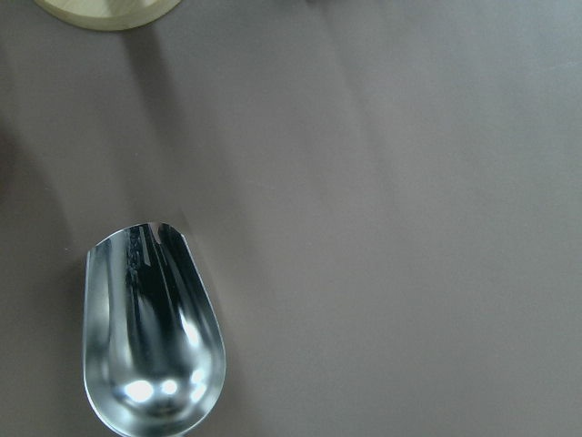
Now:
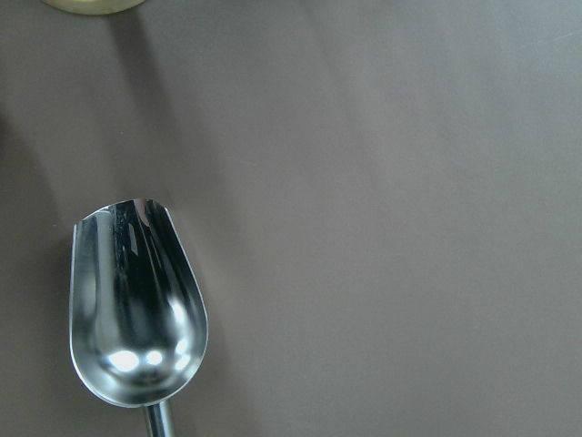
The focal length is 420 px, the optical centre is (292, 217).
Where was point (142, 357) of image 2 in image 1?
[156, 386]
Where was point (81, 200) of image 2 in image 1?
[94, 223]
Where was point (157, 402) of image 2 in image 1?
[173, 436]
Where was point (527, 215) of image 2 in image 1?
[552, 241]
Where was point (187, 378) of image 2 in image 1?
[205, 410]
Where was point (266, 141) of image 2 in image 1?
[285, 163]
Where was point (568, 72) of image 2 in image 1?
out of view
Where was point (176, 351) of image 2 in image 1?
[192, 380]
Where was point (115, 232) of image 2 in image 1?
[129, 257]
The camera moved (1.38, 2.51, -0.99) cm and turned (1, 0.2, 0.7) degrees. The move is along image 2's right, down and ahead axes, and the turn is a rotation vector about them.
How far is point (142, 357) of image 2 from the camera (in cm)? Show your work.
Match in image 1: (156, 386)
Lens distortion: small
With the camera's turn undone = (156, 386) rotated by (-1, -0.2, -0.7) degrees = (156, 396)
Disparity in y = 396 - 357 = 39 px
Pixels from centre = 396 - 217 = 179 px
Depth = (focal length × move down - pixels from centre × move ahead) / disparity = (420 × 2.51 - 179 × (-0.99)) / 39 = (1054.2 - (-177.21)) / 39 = 1231.41 / 39 = 31.6 cm
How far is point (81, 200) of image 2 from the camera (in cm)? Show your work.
Match in image 1: (94, 223)
Lens distortion: small
With the camera's turn undone = (94, 223) rotated by (-1, -0.2, -0.7) degrees = (92, 233)
Disparity in y = 233 - 200 = 33 px
Pixels from centre = 233 - 217 = 16 px
Depth = (focal length × move down - pixels from centre × move ahead) / disparity = (420 × 2.51 - 16 × (-0.99)) / 33 = (1054.2 - (-15.84)) / 33 = 1070.04 / 33 = 32.4 cm
